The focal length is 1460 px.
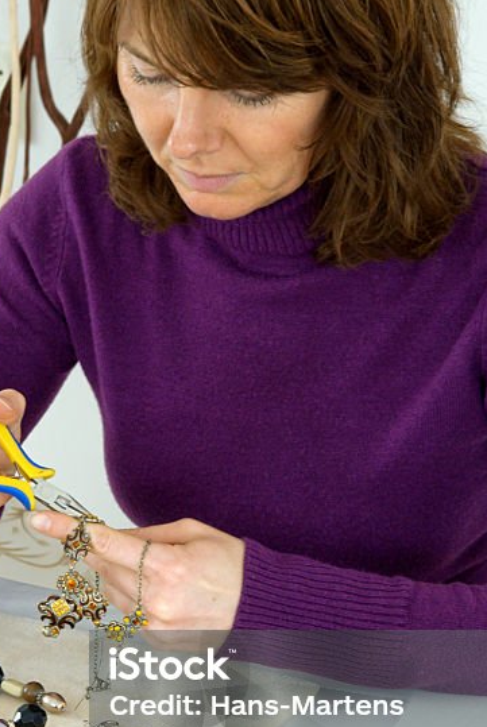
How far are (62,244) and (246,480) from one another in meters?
0.30

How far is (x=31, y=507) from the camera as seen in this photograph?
1080mm

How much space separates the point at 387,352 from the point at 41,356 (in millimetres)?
361

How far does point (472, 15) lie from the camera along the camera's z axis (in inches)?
79.7

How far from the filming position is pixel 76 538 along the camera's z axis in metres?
1.04

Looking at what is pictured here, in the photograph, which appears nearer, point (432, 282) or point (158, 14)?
point (158, 14)

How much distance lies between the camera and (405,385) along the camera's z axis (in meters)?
1.32

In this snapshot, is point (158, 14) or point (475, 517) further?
point (475, 517)

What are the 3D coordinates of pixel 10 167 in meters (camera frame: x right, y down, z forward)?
(-0.37, -0.31, 2.31)

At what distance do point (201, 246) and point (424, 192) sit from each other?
23 centimetres

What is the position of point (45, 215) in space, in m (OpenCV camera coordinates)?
(-0.20, -0.15, 1.45)

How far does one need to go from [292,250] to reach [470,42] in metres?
0.81

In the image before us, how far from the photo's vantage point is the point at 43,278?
1.44 meters

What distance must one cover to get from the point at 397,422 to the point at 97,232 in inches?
13.8

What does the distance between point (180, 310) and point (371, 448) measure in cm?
23

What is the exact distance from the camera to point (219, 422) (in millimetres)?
1377

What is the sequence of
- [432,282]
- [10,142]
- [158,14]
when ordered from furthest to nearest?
[10,142], [432,282], [158,14]

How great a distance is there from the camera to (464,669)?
3.53 feet

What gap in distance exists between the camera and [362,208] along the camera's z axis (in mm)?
1281

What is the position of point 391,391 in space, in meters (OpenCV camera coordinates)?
(0.13, 0.03, 1.33)

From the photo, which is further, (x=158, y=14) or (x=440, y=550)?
(x=440, y=550)

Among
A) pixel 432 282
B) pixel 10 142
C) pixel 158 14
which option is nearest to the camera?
pixel 158 14

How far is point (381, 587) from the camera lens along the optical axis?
1121mm
